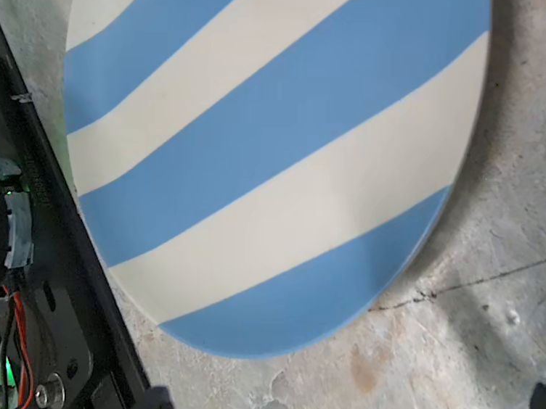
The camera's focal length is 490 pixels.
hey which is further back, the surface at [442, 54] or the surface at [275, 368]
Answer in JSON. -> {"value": "surface at [275, 368]"}
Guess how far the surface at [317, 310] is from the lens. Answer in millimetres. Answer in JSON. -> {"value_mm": 159}
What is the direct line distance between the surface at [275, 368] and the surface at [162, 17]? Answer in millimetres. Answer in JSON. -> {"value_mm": 138}
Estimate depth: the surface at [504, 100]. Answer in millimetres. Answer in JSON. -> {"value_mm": 121}
